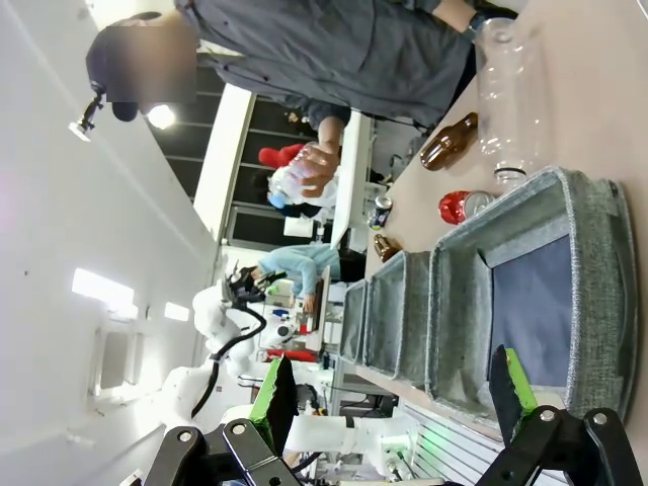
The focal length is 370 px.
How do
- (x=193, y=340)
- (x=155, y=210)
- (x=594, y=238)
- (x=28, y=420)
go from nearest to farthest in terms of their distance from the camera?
(x=594, y=238)
(x=28, y=420)
(x=155, y=210)
(x=193, y=340)

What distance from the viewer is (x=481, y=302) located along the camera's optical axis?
0.476 meters

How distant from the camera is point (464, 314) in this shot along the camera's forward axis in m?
0.489

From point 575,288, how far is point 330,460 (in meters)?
2.580

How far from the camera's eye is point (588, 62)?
0.898 ft

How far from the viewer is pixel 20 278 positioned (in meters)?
1.571

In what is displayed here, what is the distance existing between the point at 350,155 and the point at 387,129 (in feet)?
2.371

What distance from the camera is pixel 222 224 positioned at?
5772 mm

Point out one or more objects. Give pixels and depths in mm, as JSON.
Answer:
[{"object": "Can basket", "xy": [597, 305], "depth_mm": 214}, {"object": "red can", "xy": [458, 206], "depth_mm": 507}]

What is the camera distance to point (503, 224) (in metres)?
0.365

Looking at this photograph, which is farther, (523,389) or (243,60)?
(243,60)

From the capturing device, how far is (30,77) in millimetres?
1368

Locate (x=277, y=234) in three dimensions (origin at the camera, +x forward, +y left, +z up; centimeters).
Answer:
(585.9, 65.1, 32.2)

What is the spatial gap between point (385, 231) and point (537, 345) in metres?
0.784

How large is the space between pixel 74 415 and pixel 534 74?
117.82 inches

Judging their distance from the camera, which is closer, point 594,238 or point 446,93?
point 594,238

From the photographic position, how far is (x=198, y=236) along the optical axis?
5.321 meters

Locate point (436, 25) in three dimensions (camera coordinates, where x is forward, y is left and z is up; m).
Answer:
(0.589, -0.226, 0.438)
